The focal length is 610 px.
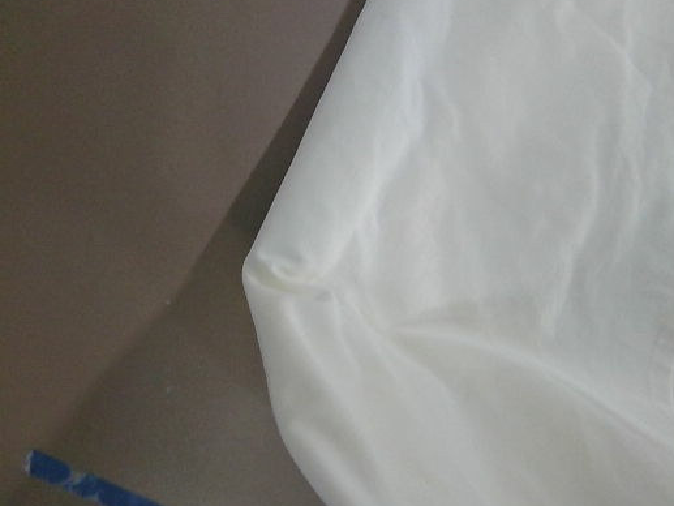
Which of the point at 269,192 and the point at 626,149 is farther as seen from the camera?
the point at 626,149

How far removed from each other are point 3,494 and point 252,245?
15.0 centimetres

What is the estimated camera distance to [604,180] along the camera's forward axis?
0.353 metres

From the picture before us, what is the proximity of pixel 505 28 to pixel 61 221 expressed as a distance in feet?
0.772

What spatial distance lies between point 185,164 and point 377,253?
99 mm

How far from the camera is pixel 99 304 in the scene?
0.861ft

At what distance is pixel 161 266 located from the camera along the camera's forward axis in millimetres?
269

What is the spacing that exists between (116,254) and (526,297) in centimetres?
21.7

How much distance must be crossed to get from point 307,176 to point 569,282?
6.79 inches

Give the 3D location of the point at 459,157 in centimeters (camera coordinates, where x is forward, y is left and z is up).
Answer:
(31.7, -6.4, 5.0)

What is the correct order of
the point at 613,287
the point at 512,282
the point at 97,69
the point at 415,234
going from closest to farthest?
the point at 97,69, the point at 415,234, the point at 512,282, the point at 613,287

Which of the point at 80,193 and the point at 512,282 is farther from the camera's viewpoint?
the point at 512,282

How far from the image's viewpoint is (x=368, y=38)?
0.945ft

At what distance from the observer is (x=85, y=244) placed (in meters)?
0.258

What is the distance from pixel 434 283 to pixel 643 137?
6.33 inches

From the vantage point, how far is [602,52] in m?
0.340

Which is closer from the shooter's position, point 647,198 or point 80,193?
point 80,193

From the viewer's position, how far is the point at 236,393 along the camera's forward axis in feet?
0.948

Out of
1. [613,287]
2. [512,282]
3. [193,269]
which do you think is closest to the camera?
[193,269]

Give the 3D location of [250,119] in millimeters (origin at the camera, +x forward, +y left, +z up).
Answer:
(277, 39, 61)

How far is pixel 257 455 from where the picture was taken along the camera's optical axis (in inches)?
11.69

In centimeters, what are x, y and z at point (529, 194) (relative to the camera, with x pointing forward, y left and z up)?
(33.5, -10.6, 3.2)

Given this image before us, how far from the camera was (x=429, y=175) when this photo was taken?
311 millimetres
